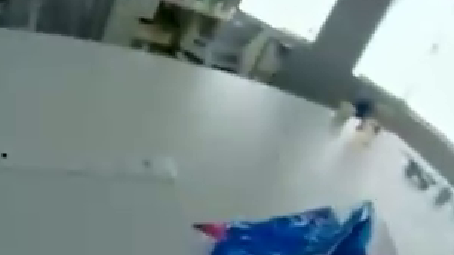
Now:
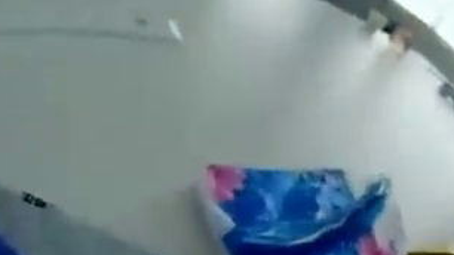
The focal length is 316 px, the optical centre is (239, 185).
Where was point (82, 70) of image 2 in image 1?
[113, 214]
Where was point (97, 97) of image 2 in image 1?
[128, 238]
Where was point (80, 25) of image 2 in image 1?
[103, 168]
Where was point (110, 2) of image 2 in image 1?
[120, 138]
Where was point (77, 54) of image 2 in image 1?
[106, 198]
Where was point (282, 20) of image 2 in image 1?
[258, 136]
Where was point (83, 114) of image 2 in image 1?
[122, 253]
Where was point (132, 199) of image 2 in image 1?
out of view
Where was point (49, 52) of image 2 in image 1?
[85, 196]
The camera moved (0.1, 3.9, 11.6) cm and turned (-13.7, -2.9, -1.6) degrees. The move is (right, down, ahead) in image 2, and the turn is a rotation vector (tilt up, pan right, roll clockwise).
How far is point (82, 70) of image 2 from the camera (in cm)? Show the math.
In image 1: (113, 214)
Lens distortion: too large to triangulate
Estimated depth ≈ 21.1 cm
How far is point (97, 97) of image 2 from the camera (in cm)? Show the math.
In image 1: (128, 238)
Lens distortion: too large to triangulate
Estimated depth ≈ 19.9 cm
